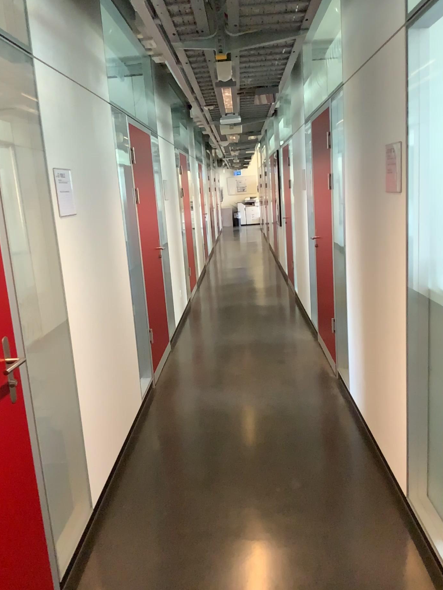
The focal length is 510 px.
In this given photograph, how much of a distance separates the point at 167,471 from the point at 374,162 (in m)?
2.03

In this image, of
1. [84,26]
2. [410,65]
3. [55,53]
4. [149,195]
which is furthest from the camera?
[149,195]

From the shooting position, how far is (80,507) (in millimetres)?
2395

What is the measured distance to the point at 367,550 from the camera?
7.22 ft

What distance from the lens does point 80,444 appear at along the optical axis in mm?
2408

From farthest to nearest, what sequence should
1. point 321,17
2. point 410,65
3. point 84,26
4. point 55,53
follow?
point 321,17 > point 84,26 > point 55,53 > point 410,65

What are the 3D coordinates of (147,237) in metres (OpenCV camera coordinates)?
(-0.64, -0.50, 4.39)

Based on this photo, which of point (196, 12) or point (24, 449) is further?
point (196, 12)

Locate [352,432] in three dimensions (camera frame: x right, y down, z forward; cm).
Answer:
(83, 87, 324)

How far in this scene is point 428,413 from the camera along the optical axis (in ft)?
7.33

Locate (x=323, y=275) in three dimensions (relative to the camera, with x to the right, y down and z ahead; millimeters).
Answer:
(845, -161, 4213)

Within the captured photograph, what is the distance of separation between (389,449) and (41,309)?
72.9 inches

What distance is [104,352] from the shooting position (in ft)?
9.54

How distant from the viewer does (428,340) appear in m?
2.16

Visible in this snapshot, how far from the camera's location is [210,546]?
7.56 feet

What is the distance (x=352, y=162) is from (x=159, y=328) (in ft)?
8.31

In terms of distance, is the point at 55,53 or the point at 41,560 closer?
the point at 41,560

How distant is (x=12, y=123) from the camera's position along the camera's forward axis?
1.86 m

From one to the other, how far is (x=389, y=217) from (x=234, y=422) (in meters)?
1.79

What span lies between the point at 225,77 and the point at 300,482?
2474 mm

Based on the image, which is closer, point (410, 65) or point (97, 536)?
point (410, 65)

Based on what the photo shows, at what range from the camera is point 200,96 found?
13.1 ft

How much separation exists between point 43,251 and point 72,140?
706 millimetres
